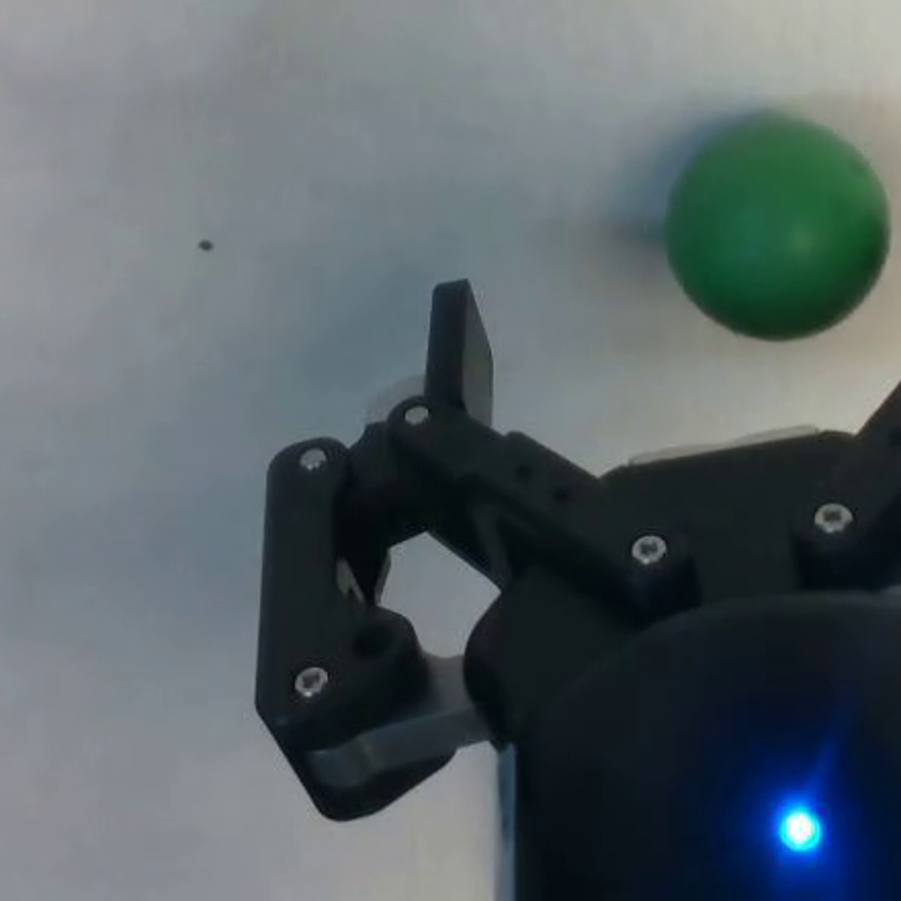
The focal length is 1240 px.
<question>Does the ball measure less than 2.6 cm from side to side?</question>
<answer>No.</answer>
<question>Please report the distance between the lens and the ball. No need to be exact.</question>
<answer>Estimated at 23 cm.</answer>
